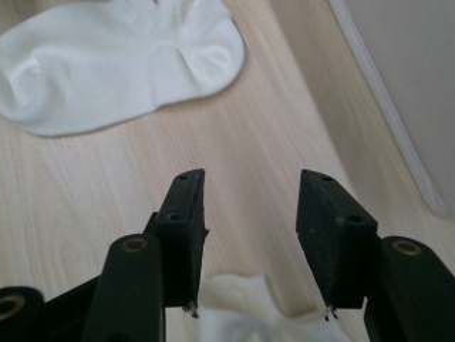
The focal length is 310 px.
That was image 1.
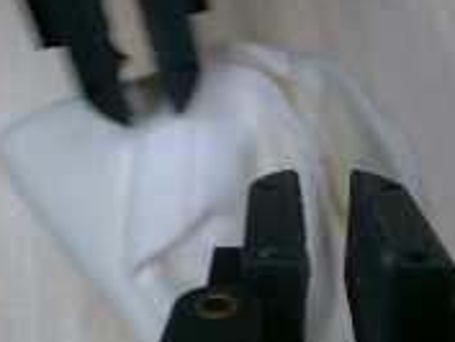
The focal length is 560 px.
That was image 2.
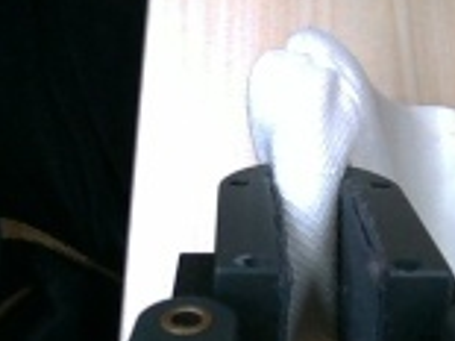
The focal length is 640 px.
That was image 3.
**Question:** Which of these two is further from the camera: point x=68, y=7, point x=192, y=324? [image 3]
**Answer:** point x=68, y=7

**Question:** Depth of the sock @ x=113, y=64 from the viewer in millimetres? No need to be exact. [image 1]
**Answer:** 195

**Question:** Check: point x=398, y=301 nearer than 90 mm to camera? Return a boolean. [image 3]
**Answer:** True

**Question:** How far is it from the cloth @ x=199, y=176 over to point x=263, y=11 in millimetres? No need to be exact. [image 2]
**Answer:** 81

